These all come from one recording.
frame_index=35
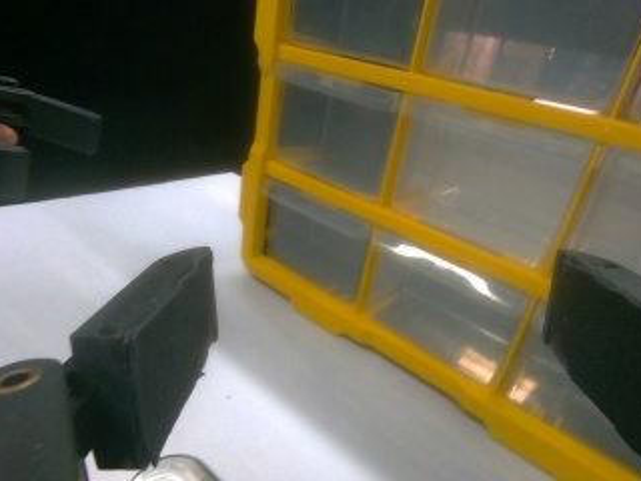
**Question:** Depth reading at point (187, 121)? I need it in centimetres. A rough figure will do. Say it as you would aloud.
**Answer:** sixty-one centimetres

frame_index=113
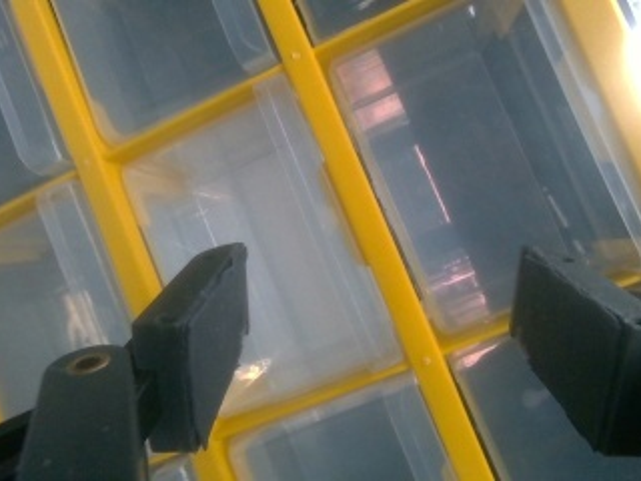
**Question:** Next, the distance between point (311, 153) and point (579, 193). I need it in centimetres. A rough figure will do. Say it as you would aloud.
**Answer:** ten centimetres

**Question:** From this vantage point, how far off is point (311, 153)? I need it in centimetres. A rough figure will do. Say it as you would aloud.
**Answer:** sixteen centimetres

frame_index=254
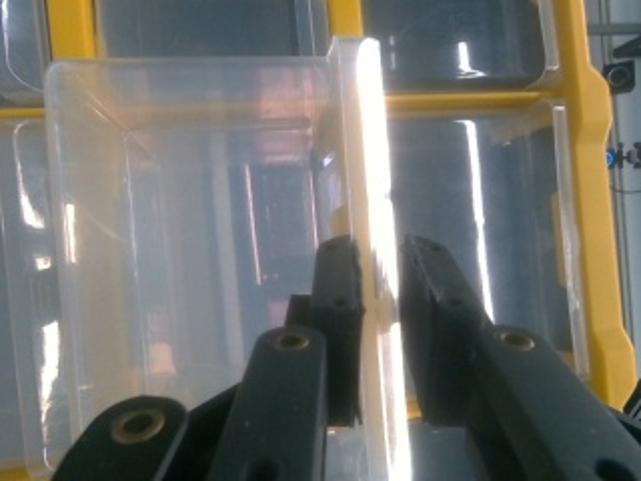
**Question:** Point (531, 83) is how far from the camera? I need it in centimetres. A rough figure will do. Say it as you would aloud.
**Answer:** seventeen centimetres

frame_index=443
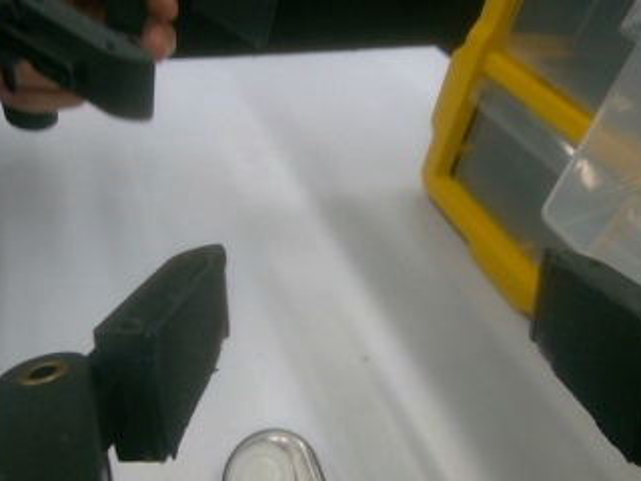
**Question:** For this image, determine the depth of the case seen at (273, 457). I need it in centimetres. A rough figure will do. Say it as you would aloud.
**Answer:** eighteen centimetres

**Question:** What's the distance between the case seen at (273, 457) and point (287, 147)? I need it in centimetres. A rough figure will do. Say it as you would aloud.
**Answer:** twenty-five centimetres

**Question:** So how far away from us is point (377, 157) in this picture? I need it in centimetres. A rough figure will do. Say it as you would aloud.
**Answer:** thirty-seven centimetres

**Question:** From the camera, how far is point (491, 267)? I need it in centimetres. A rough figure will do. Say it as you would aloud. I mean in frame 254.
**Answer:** seventeen centimetres

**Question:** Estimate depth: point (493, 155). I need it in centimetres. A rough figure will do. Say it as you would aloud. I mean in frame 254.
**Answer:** seventeen centimetres

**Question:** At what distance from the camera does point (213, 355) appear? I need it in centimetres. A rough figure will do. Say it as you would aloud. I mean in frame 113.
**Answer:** eight centimetres

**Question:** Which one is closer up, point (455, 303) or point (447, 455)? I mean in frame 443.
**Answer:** point (447, 455)

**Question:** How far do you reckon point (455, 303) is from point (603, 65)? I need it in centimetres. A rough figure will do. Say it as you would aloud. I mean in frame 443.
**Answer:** fifteen centimetres

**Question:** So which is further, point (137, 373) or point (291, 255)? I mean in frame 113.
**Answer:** point (291, 255)

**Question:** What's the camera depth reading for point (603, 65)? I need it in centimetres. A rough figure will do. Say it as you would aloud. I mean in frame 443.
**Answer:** twenty-one centimetres

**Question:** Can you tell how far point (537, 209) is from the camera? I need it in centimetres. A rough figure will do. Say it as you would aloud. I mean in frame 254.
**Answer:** seventeen centimetres

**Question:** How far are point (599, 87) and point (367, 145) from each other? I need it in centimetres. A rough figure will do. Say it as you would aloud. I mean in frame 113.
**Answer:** eight centimetres

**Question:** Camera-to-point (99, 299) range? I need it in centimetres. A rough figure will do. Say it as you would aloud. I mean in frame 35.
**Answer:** thirty-seven centimetres

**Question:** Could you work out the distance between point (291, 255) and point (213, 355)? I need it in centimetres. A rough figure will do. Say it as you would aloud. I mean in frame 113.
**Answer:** nine centimetres

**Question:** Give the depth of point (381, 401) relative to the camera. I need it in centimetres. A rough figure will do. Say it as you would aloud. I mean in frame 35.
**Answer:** thirty-one centimetres

